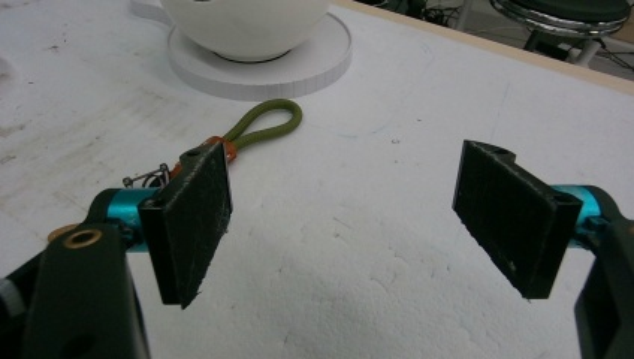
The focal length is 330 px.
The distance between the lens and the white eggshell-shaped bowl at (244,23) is 0.22 metres.
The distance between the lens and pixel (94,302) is 0.05 metres.
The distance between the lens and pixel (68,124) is 0.23 metres.
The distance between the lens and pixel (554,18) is 0.77 metres.
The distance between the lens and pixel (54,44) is 0.30 metres.
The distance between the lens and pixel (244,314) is 0.15 metres.
